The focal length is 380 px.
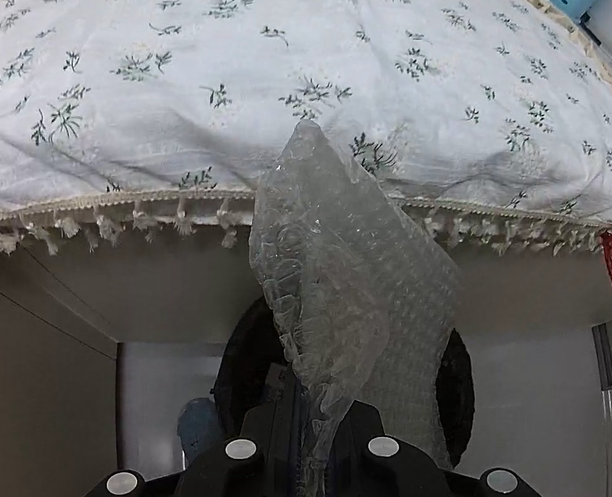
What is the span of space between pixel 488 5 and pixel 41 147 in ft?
1.625

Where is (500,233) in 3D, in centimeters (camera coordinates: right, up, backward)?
(18.4, 1.8, -32.9)

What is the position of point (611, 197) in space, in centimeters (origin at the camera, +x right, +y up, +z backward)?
(28.3, 5.6, -26.8)

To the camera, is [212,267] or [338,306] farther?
[212,267]

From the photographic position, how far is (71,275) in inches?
16.98

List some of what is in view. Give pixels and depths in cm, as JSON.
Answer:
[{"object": "black trash bin", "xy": [233, 368], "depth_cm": 34.6}, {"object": "white floral cloth", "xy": [252, 35], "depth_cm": 24.2}]

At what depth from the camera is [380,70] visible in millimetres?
242

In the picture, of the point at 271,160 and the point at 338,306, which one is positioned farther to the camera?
the point at 271,160

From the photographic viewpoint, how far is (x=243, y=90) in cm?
21.3

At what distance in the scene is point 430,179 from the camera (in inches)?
9.51

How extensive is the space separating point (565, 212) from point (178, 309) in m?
0.556

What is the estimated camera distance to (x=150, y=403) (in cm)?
85.9

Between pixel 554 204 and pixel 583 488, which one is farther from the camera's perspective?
pixel 583 488

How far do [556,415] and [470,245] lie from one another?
109.3 centimetres

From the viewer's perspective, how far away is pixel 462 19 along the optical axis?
32.4 centimetres

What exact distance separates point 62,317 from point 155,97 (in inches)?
19.38

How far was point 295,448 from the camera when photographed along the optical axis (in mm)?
77

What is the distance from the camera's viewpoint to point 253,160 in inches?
8.65
